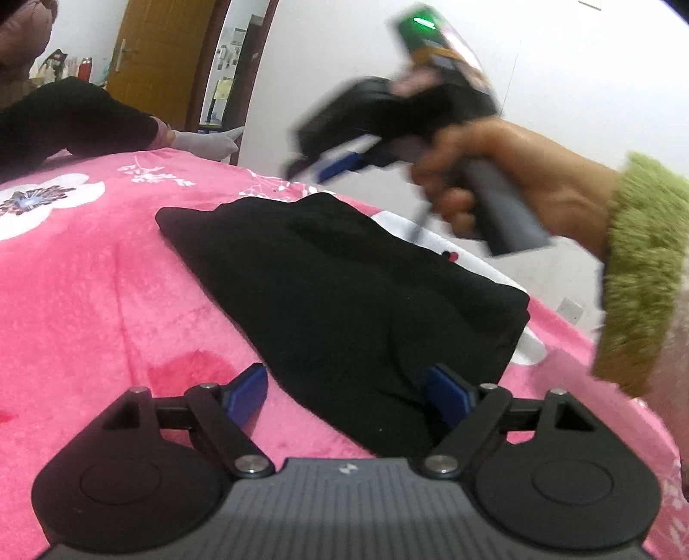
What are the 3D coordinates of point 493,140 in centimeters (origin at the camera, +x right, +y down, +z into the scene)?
(7.6, -8.1, 13.9)

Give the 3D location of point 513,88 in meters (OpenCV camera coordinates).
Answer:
(0.521, -0.650, 0.745)

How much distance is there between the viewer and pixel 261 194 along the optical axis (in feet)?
1.345

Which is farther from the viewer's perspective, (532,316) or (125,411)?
(532,316)

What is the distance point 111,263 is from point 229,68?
409.4cm

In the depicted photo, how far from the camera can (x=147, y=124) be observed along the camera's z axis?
1.702 ft

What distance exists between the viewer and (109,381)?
119mm

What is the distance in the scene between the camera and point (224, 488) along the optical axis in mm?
53

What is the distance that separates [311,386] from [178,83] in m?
2.258

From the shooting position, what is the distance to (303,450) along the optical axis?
0.123 metres

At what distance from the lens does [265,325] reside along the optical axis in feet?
0.598

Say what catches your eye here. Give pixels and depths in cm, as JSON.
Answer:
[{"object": "pink floral blanket", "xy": [86, 302], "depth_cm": 15.3}, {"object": "black garment", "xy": [345, 302], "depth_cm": 21.4}]

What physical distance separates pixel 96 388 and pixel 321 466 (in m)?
0.123

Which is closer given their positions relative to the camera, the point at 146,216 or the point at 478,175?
the point at 478,175

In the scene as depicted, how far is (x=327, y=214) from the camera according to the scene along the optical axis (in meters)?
0.343

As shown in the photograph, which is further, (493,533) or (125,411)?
(125,411)

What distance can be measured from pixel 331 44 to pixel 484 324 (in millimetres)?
1353

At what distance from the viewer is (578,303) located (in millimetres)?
847
